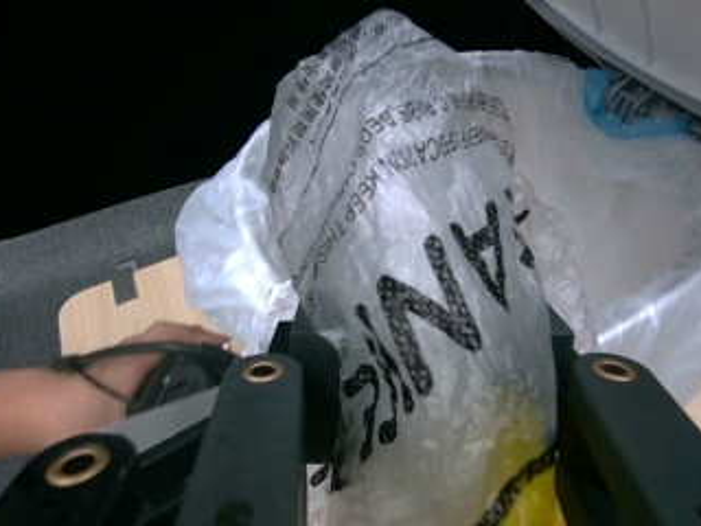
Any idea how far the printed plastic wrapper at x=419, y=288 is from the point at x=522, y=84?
24.4cm
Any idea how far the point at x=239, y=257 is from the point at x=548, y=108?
18.4cm
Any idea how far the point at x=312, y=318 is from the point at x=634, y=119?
21.6cm
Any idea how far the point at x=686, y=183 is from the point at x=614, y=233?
5.6cm
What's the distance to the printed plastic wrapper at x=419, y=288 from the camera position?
6.7cm
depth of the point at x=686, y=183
20.2cm
